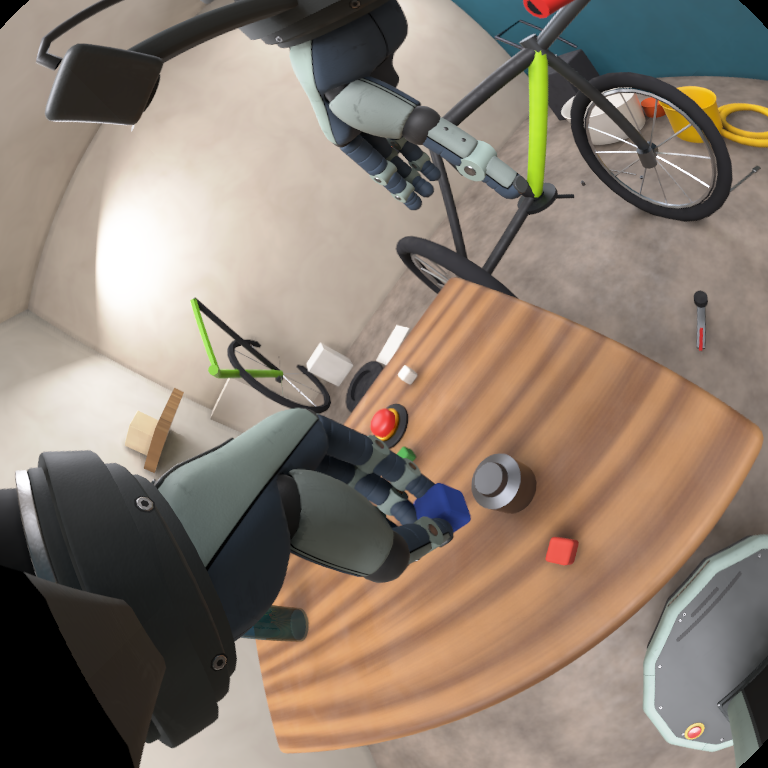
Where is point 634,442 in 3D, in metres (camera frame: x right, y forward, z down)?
(0.195, 0.188, 0.045)

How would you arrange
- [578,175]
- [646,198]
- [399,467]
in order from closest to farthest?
[399,467], [646,198], [578,175]

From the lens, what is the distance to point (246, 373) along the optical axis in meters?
1.841

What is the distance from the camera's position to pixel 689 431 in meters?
0.153

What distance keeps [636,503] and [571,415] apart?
9.9 centimetres

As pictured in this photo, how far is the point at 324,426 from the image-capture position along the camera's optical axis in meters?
0.124

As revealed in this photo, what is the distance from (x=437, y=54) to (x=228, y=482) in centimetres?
336.3

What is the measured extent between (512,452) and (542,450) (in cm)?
3.2

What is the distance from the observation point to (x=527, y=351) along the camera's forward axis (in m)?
0.311

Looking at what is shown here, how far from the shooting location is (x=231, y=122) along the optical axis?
1550 millimetres

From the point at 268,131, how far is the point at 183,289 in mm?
1367

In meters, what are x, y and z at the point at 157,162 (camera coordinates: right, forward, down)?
(-1.668, 1.482, -1.631)

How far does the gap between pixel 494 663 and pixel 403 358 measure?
42.0cm

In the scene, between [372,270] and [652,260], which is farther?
[372,270]

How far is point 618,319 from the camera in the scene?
968 mm

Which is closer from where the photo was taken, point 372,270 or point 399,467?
point 399,467

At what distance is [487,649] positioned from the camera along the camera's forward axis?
193mm

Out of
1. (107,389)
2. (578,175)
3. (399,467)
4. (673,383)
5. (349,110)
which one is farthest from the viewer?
(107,389)

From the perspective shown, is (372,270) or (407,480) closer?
(407,480)

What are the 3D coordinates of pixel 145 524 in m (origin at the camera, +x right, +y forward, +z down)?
(-0.038, 0.037, 0.023)

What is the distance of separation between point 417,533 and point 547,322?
11.19 inches

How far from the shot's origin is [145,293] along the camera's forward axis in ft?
6.240

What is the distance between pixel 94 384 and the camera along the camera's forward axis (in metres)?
1.649
